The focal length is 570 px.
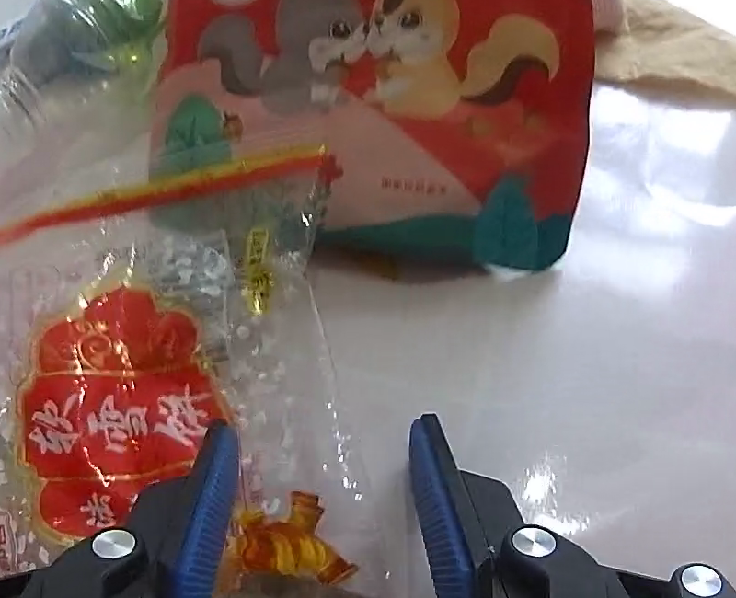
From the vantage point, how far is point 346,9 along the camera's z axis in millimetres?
137

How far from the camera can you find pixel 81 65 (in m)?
0.199

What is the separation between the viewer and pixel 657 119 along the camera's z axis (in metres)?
0.193

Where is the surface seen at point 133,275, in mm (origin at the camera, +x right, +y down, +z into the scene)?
(-62, -6, 141)

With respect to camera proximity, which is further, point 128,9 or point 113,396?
point 128,9

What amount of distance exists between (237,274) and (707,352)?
128mm

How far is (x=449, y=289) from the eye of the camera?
0.155m

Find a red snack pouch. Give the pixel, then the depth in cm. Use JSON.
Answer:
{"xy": [387, 0], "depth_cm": 13.5}

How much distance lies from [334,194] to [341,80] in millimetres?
30

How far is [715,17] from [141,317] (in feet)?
1.058

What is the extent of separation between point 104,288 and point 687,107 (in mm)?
224

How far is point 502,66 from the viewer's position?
0.133m

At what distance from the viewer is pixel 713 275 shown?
5.80 inches

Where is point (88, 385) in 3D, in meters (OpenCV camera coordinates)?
(-0.068, 0.021, 0.126)

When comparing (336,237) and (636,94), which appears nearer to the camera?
(336,237)

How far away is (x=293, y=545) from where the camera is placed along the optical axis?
0.110m

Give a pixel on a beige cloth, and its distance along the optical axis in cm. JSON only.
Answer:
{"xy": [701, 63], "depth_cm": 20.5}

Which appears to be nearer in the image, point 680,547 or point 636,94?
point 680,547

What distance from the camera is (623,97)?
202 millimetres
